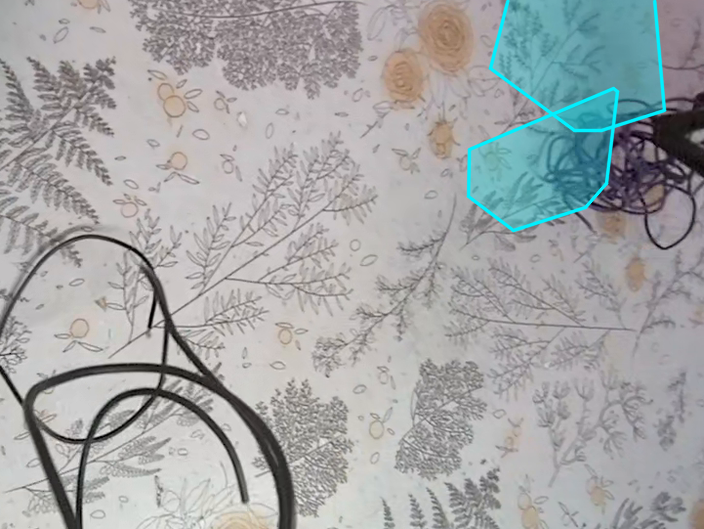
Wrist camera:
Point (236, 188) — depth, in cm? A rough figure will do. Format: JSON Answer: {"value_cm": 32}
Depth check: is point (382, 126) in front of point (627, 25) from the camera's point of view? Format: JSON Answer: {"value": true}
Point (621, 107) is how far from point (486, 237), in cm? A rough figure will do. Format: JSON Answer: {"value_cm": 15}
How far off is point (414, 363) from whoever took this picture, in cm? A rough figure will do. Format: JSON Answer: {"value_cm": 39}
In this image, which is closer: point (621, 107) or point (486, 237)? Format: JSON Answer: {"value": "point (486, 237)"}
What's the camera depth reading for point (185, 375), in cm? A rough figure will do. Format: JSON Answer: {"value_cm": 30}
